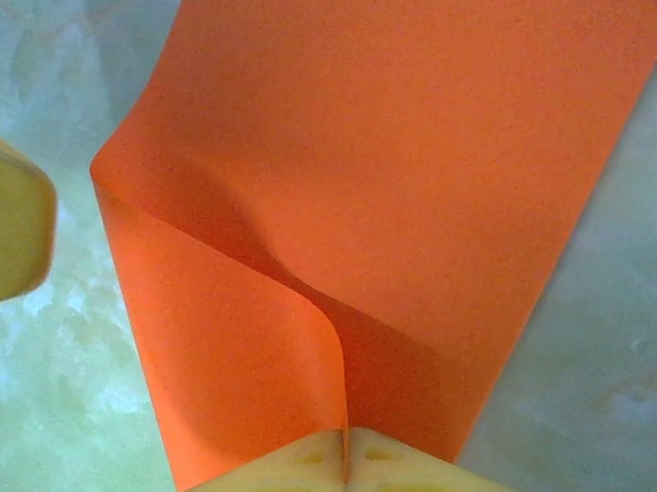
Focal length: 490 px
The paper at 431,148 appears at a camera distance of 8.9 cm.
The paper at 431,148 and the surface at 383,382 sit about 4.4 cm from each other.
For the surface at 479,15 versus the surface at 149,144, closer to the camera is the surface at 479,15.
